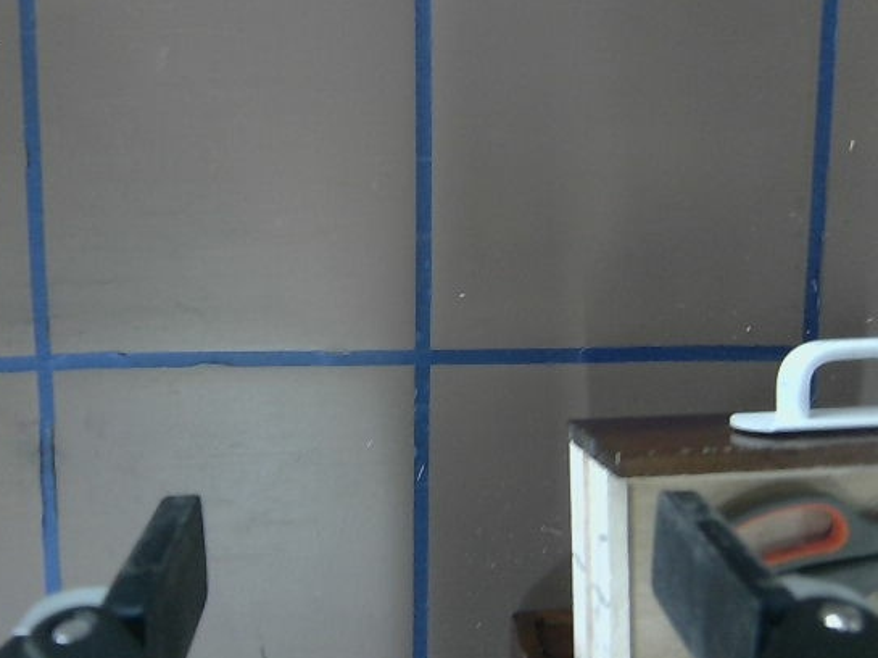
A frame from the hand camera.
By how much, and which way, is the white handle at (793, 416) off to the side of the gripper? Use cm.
Right: 15.8 centimeters
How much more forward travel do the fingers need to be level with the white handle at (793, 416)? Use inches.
5.9 inches
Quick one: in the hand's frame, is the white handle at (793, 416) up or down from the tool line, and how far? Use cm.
Down: 3.2 centimeters
